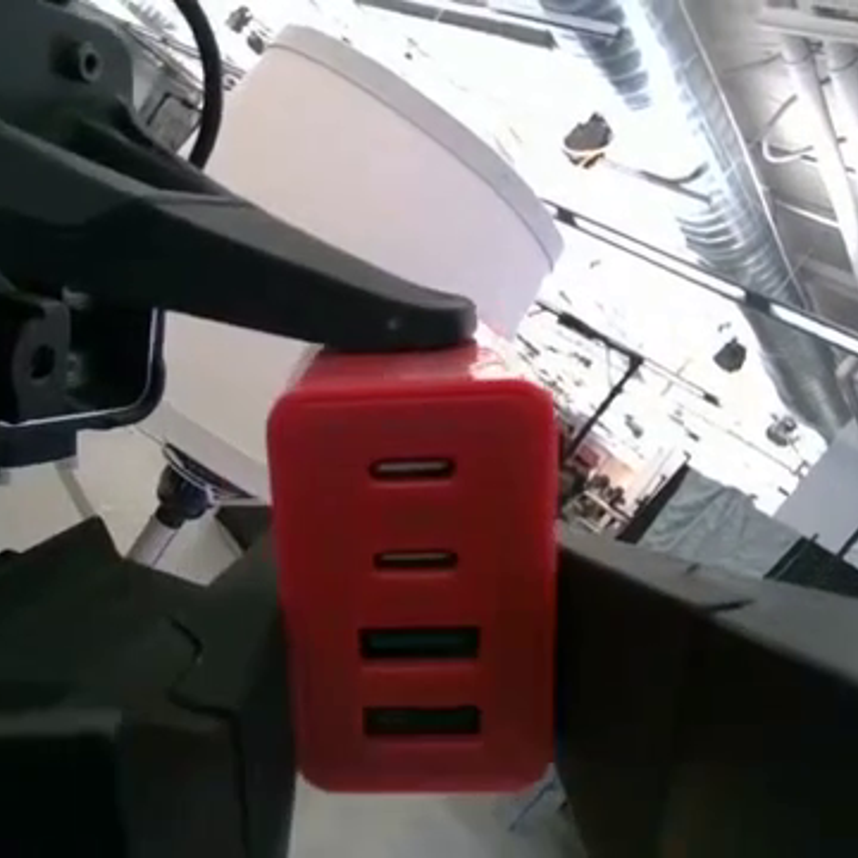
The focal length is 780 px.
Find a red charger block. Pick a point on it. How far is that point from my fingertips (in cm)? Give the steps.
Where the fingertips would meet: at (416, 559), depth ≈ 10.9 cm
Red charger block: at (415, 442), depth ≈ 7.6 cm
Ahead = object depth − fingertip depth = 7.6 − 10.9 = -3.3 cm
Right of the fingertips ≈ -0.3 cm
Down from the fingertips ≈ -1.7 cm
Total distance = √(ahead² + right² + down²) = √((-3.3)² + (-0.3)² + (-1.7)²) = 3.7 cm
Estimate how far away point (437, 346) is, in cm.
9.5
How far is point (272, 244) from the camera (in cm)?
9.3
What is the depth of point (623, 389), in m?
4.668
